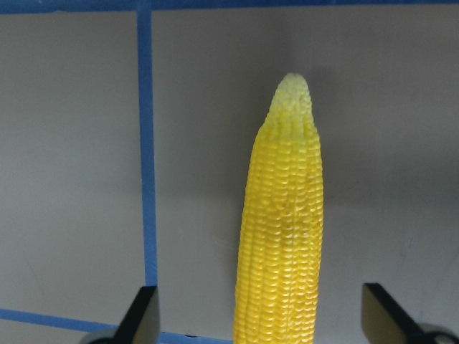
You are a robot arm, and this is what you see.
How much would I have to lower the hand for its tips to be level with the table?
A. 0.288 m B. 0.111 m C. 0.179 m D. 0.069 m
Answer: D.
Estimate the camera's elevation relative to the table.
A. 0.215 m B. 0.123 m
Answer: A.
